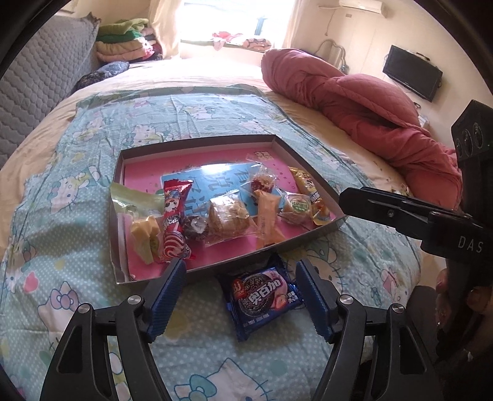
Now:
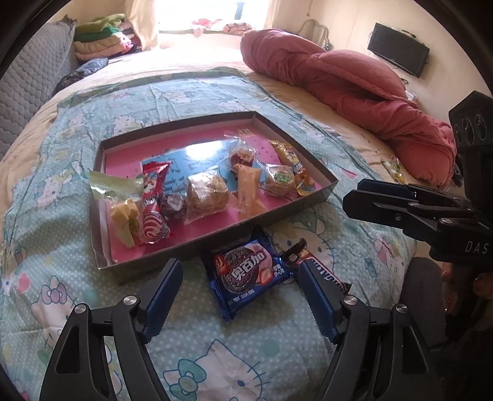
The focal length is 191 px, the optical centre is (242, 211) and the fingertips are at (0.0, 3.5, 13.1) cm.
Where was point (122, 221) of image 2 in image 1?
[142, 238]
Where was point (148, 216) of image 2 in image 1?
[169, 235]
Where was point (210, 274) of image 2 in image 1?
[227, 296]
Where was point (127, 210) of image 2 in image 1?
[148, 227]
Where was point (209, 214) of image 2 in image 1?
[230, 238]
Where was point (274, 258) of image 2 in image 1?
[289, 286]
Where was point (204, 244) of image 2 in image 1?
[223, 267]
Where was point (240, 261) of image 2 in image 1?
[257, 287]
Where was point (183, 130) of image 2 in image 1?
[204, 148]
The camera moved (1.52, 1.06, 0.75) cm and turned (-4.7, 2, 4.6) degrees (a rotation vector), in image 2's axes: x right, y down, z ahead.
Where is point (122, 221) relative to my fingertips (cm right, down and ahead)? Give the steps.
In image 1: (142, 238)
Lens distortion: too large to triangulate
Depth ≈ 15.6 cm
Right of the camera ≈ -11.5 cm
Down from the camera ≈ 1.0 cm
From the fingertips = (right, down, depth) - fingertips = (-11.5, 1.0, 15.6) - (0.0, 3.5, 13.1) = (-11.5, -2.5, 2.5) cm
Would the fingertips close on that exact spot? no
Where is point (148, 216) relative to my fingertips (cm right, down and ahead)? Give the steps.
In image 1: (169, 235)
Lens distortion: too large to triangulate
Depth ≈ 16.7 cm
Right of the camera ≈ -9.1 cm
Down from the camera ≈ 0.5 cm
From the fingertips = (right, down, depth) - fingertips = (-9.1, 0.5, 16.7) - (0.0, 3.5, 13.1) = (-9.1, -3.0, 3.6) cm
Would the fingertips close on that exact spot? no
